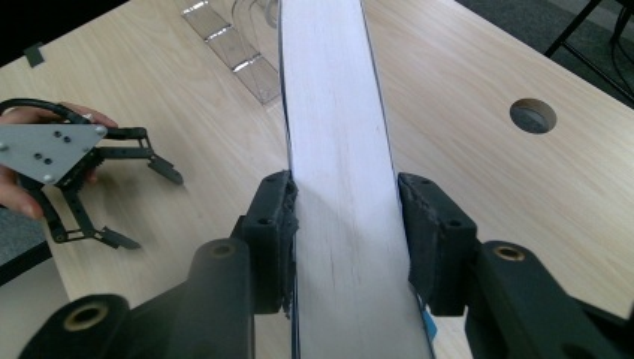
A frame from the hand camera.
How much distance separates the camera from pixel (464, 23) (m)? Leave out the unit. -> 0.439
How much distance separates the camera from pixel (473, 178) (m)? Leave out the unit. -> 0.344
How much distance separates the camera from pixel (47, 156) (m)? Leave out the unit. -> 0.247
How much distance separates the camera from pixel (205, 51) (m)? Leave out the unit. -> 0.458
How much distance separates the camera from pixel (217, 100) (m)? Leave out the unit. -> 0.418
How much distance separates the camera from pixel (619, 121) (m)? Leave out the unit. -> 0.357
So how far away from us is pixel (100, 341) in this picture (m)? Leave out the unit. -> 0.049
